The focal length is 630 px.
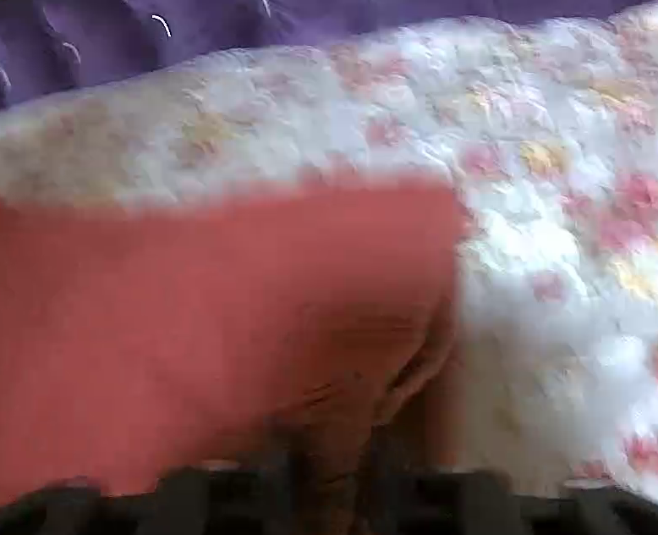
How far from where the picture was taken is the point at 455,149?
315mm

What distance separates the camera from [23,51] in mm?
543

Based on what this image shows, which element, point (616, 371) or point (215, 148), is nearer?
point (616, 371)

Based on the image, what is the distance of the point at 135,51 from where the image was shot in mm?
519

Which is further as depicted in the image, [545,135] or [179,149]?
[179,149]

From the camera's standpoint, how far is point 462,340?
215 millimetres

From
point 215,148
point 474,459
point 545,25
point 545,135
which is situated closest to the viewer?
point 474,459

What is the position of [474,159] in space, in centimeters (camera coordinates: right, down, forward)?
(7.2, -5.4, 30.5)

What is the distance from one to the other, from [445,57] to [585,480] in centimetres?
32.5

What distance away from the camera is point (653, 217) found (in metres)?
0.240

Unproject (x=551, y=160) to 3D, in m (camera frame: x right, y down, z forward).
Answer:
(0.108, -0.053, 0.290)

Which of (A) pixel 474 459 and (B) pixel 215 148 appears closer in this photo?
(A) pixel 474 459

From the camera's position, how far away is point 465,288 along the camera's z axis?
23.1 centimetres

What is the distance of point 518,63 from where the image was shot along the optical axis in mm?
389

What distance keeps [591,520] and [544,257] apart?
6.93 inches

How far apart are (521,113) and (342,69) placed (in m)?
0.151

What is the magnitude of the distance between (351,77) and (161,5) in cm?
19.7

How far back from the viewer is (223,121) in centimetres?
40.6

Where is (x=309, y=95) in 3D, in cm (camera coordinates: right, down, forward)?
(-1.3, -11.4, 40.8)

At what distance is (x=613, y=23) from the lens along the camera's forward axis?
16.51 inches

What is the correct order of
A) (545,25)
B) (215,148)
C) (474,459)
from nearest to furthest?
1. (474,459)
2. (215,148)
3. (545,25)

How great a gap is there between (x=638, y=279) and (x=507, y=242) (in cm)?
5.7
